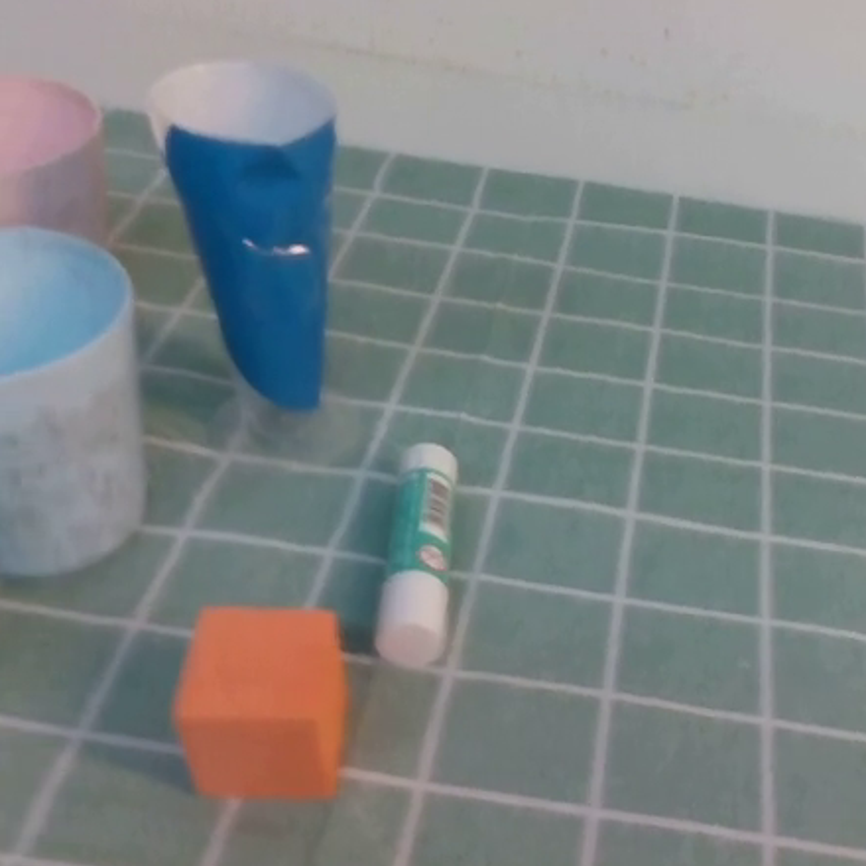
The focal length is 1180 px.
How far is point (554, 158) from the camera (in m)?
0.566
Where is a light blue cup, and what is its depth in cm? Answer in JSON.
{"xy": [50, 404], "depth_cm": 30.5}
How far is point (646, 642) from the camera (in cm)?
36.1
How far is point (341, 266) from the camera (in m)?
0.491
